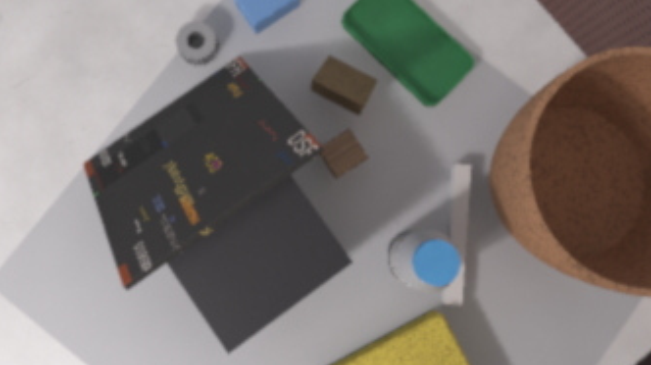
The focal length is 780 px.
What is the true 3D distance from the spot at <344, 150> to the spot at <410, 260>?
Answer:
approximately 4.7 inches
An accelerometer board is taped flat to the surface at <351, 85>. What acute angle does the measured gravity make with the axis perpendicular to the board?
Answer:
approximately 55°
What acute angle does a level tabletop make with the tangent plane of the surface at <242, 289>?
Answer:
approximately 0°
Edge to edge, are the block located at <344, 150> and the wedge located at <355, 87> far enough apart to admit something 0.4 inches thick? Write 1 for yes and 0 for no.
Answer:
1
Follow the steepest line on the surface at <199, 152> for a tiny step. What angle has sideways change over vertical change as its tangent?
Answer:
approximately 40°
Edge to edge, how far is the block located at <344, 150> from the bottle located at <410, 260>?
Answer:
approximately 2.5 inches
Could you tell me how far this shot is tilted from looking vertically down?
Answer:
approximately 4°
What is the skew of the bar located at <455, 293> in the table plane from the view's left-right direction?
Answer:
approximately 85°
